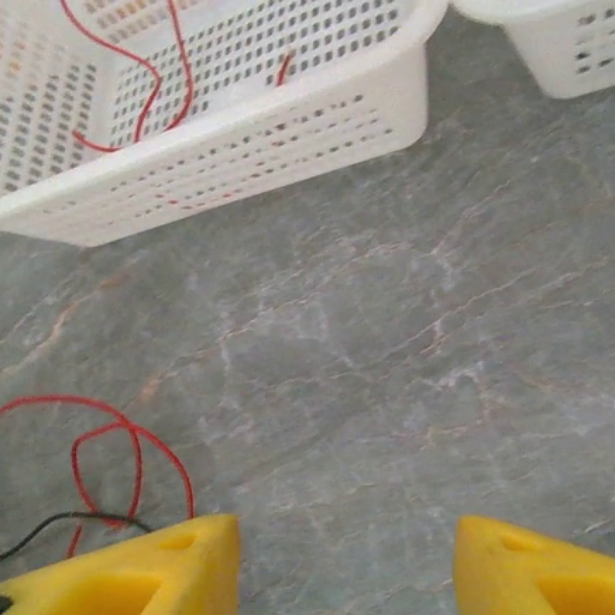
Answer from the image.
What's the along-axis gap between the gripper tips and the white basket at (x=7, y=168)?
a: 332mm b: 475mm
=> a
Relative to the gripper, how far over to the left or right is the white basket at (x=7, y=168)?
a: 242mm left b: 242mm right
=> a
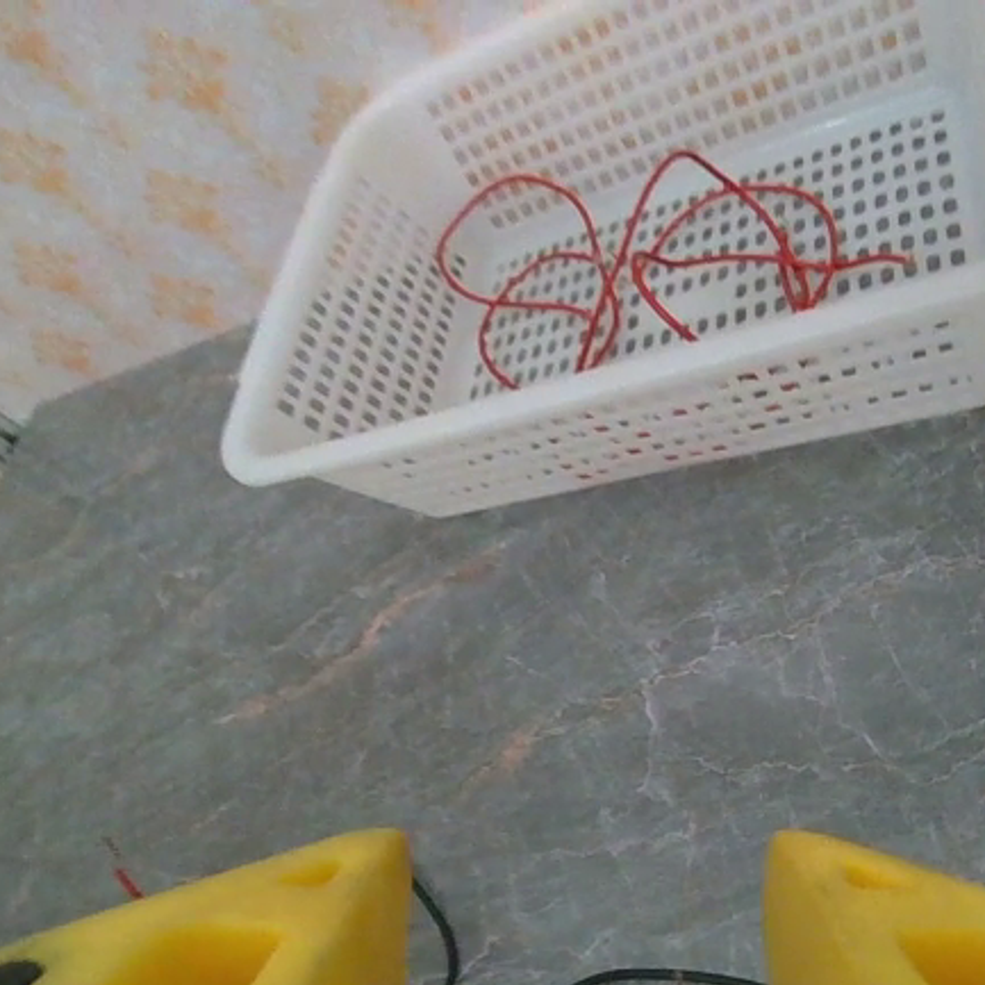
What's the along-axis gap between the gripper tips and the white basket at (x=954, y=126)?
a: 379mm b: 613mm
=> a
Relative to the gripper, how far over to the left or right is the white basket at (x=954, y=126)?
a: 168mm left b: 168mm right
=> b
